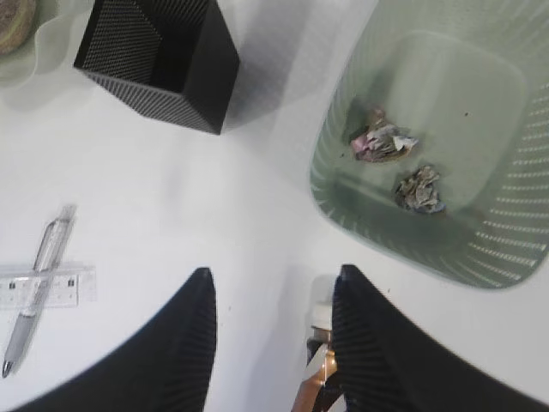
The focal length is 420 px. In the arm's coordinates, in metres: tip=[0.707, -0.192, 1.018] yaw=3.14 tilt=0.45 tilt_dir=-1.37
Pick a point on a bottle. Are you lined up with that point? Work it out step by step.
Bottle: pixel (321, 394)
Spot straight below the gripper: (294, 225)
Gap right in the image: about 0.019 m
Gap up in the image: about -0.112 m
Image right, in the arm's axes = (cos(yaw), sin(yaw)) = (cos(3.14), sin(3.14)) = (-1.000, 0.002)
Image up, in the arm's axes = (-sin(yaw), cos(yaw)) = (-0.002, -1.000)
Move = gap right * image right + gap up * image up = 0.019 * (-1.000, 0.002) + (-0.112) * (-0.002, -1.000) = (-0.019, 0.112) m
New position = tip + move = (0.707, -0.192) + (-0.019, 0.112) = (0.688, -0.080) m
Length of the move = sqrt((-0.019)^2 + 0.112^2) = 0.114 m
Lined up (within 0.02 m)? 0.114 >= 0.02, so no
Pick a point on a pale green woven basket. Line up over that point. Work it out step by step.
Pale green woven basket: pixel (456, 69)
Spot straight below the gripper: (294, 225)
Gap right in the image: about 0.133 m
Gap up in the image: about 0.127 m
Image right, in the arm's axes = (cos(yaw), sin(yaw)) = (cos(3.14), sin(3.14)) = (-1.000, 0.002)
Image up, in the arm's axes = (-sin(yaw), cos(yaw)) = (-0.002, -1.000)
Move = gap right * image right + gap up * image up = 0.133 * (-1.000, 0.002) + 0.127 * (-0.002, -1.000) = (-0.133, -0.127) m
New position = tip + move = (0.707, -0.192) + (-0.133, -0.127) = (0.574, -0.319) m
Length of the move = sqrt((-0.133)^2 + (-0.127)^2) = 0.184 m
Lined up to begin with (within 0.02 m)? 0.184 >= 0.02, so no
